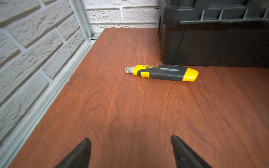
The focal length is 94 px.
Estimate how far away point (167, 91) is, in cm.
19.5
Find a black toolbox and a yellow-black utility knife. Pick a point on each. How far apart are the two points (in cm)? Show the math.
Black toolbox: at (211, 36), depth ~ 16.9 cm
Yellow-black utility knife: at (161, 72), depth ~ 20.2 cm
Gap across the image ~ 9.7 cm
Depth gap = 20.2 - 16.9 = 3.3 cm
Distance = sqrt(gap across the image**2 + depth gap**2) = sqrt(9.7**2 + 3.3**2) = 10.2 cm
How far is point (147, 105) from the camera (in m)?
0.181
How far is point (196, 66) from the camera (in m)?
0.231
